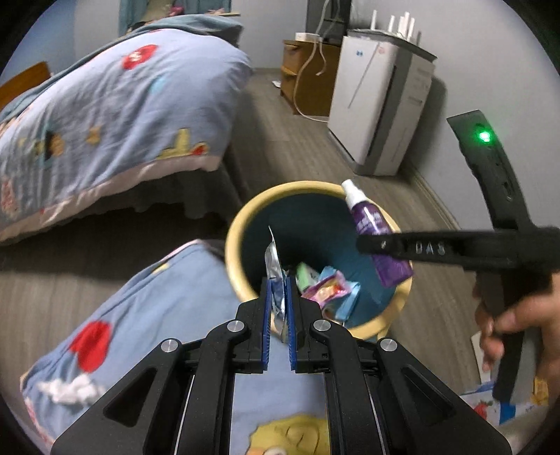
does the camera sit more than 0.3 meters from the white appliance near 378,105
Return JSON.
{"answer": true}
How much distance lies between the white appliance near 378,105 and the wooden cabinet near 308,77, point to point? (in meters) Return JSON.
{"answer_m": 0.636}
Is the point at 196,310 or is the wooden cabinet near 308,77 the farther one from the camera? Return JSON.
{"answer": "wooden cabinet near 308,77"}
